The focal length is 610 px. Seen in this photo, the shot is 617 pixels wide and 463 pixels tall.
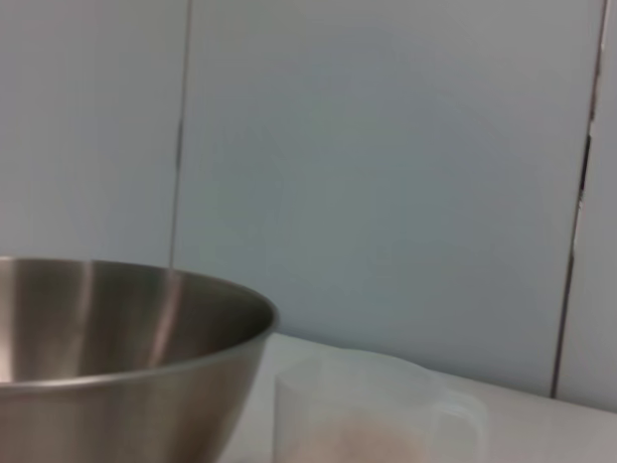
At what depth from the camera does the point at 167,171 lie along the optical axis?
2.218 ft

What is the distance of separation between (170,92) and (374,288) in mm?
311

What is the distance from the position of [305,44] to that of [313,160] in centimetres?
11.0

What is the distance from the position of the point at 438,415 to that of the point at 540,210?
0.19 m

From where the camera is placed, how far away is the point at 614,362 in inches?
18.92

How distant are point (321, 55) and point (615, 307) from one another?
33.5cm

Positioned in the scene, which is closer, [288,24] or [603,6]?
[603,6]

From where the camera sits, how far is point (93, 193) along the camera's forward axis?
0.73 m

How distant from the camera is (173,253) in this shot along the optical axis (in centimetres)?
68.1

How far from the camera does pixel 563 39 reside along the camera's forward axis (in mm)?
476

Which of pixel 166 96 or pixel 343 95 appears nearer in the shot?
pixel 343 95

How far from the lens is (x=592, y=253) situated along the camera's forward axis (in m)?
0.48

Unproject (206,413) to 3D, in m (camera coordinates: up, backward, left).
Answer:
(-0.068, -0.230, 0.038)

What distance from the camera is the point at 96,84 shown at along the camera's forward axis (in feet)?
2.36

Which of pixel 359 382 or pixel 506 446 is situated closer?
pixel 506 446

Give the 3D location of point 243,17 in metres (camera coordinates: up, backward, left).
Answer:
(0.215, -0.617, 0.066)

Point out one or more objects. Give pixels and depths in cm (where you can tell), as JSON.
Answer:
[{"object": "bowl", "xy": [111, 360], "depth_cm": 35.4}, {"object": "cup", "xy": [366, 421]}]

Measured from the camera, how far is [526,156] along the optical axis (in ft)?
1.63
